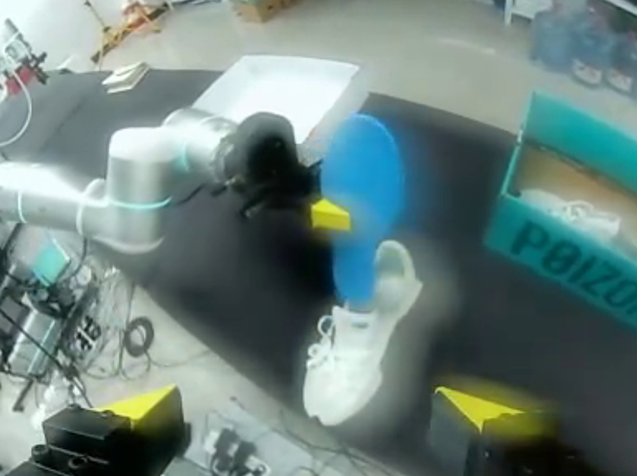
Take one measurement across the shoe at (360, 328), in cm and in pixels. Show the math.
Real size ≈ 28.5 cm
Edges: (321, 423), (396, 241)
Size in pixels = √((396 − 321)² + (423 − 241)²) = 197 px
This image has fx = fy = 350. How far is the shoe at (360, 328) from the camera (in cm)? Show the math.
Distance from the camera = focal length × real size ÷ size in pixels = 350 × 28.5 ÷ 197 = 50.6 cm
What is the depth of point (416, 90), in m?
1.859
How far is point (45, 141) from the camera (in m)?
1.281
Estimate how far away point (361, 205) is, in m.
0.323
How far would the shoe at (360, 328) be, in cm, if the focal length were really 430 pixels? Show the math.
Distance from the camera = focal length × real size ÷ size in pixels = 430 × 28.5 ÷ 197 = 62.2 cm
